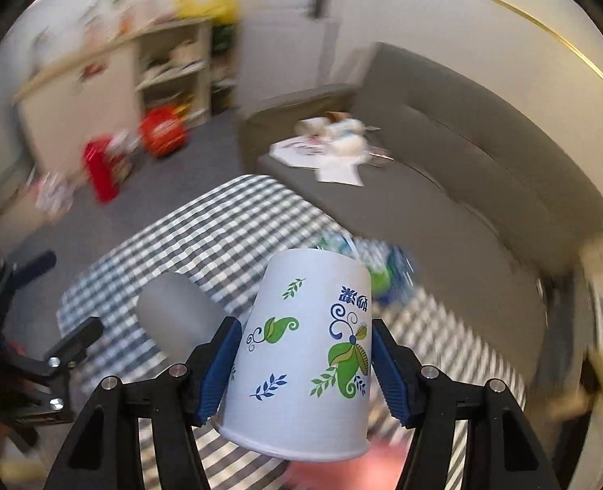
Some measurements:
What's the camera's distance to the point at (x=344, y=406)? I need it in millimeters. About 72 millimeters
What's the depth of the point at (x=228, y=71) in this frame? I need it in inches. About 60.6 inches
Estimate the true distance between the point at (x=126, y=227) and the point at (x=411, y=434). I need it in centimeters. About 119.4 centimeters
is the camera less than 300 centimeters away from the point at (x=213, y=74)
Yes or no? Yes
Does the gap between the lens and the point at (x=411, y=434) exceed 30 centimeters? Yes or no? No
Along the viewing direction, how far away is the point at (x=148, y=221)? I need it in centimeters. About 94.7 centimeters
